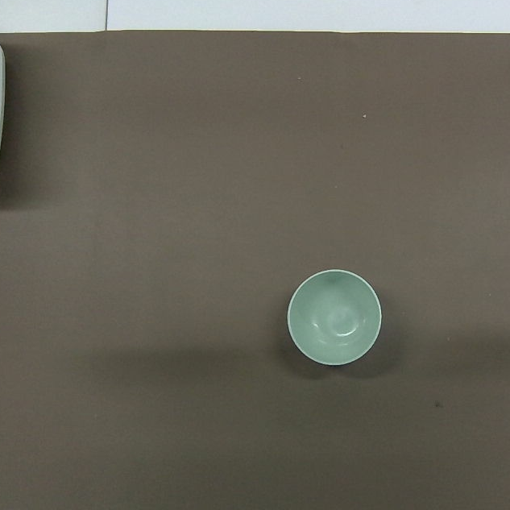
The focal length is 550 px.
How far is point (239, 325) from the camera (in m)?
0.85
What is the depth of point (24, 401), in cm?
83.8
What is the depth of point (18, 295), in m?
0.85
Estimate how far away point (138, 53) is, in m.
0.89
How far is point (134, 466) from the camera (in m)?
0.82
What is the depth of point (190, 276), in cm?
85.4
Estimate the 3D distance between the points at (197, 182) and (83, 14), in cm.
34.9
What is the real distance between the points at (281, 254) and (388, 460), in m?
0.35
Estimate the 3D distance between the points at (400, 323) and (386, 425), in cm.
15.4
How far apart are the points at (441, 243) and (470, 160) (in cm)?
14.2
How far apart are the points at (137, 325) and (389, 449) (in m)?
0.43
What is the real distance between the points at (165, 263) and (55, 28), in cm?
43.9
